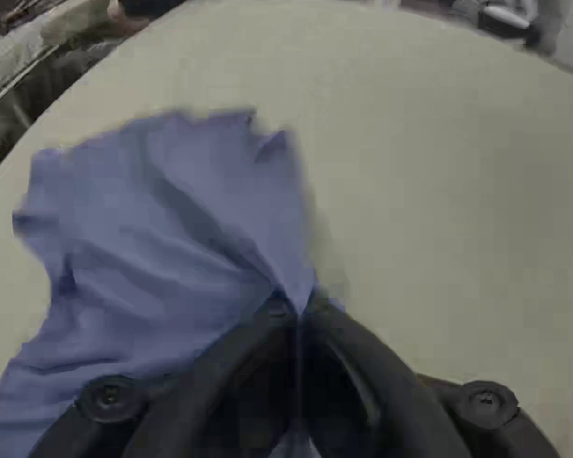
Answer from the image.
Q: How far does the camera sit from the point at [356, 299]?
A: Roughly 20.6 centimetres.
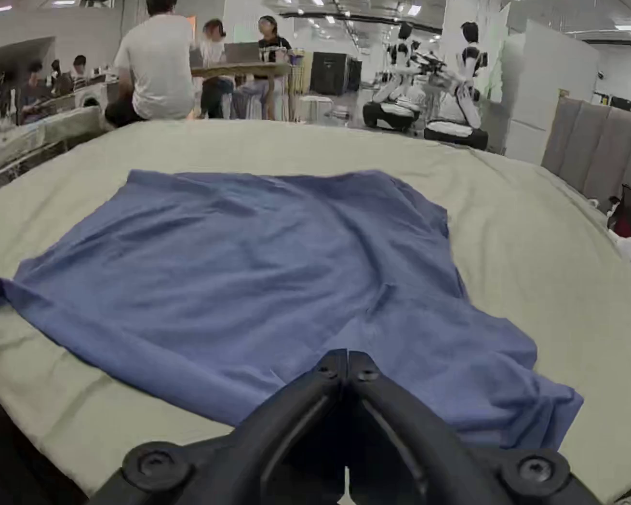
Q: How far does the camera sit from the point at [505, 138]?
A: Roughly 234.3 centimetres.
